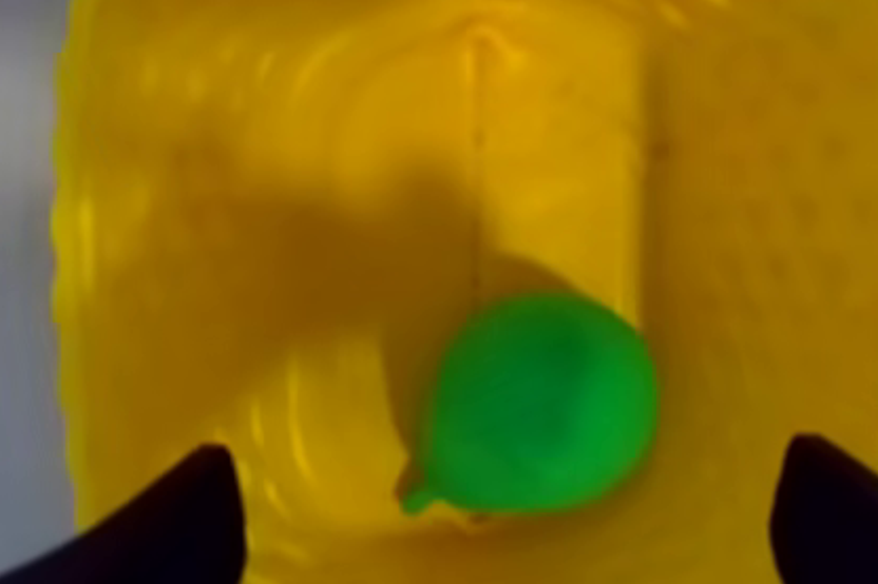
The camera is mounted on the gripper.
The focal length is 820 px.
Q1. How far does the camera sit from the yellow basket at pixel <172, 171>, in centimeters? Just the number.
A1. 20

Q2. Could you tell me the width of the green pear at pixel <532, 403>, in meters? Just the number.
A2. 0.08

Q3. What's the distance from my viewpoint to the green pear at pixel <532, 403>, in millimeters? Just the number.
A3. 267

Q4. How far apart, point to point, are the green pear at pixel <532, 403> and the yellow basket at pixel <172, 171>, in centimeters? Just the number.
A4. 13

